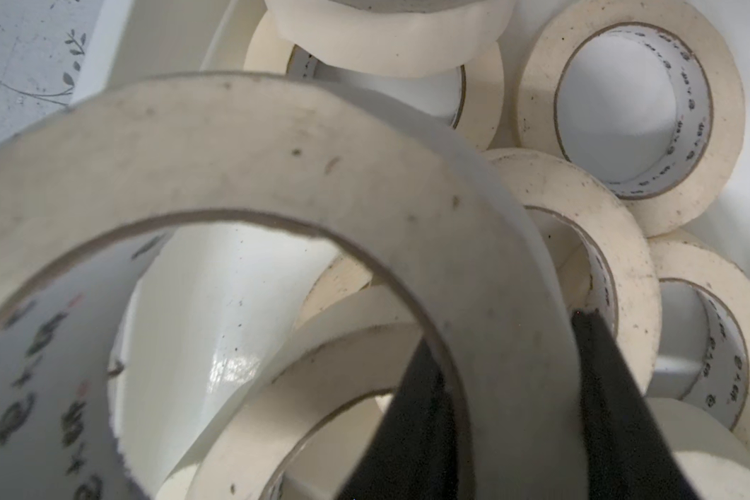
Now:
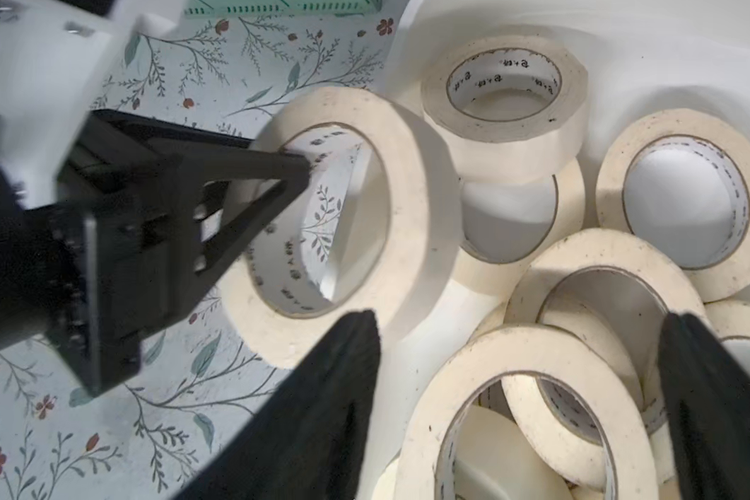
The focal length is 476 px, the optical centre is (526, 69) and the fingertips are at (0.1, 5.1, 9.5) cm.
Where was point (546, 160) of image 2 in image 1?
[459, 45]
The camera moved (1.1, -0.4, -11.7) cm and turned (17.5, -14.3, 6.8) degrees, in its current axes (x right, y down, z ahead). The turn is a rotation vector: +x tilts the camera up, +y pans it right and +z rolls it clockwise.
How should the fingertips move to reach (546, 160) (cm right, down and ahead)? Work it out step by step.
Same point in image 1: (459, 45)
Lens distortion: small
With the camera's turn undone = (459, 45) rotated by (-17.5, 14.3, -6.8) degrees = (585, 195)
Disparity in x = 585 - 546 = 39 px
Pixels from centre = 585 - 526 = 59 px
Depth = (focal length * move right - pixels from centre * move ahead) / disparity = (476 * 1.1 - 59 * (-11.7)) / 39 = (523.6 - (-690.3)) / 39 = 1213.9 / 39 = 31.1 cm
Right of the camera: about 1.3 cm
Down from the camera: about 5.5 cm
From the fingertips = (right, down, depth) - fingertips = (1.3, 5.5, 31.1) - (0.1, 5.1, 9.5) = (1.2, 0.4, 21.6) cm
Between the fingers? no
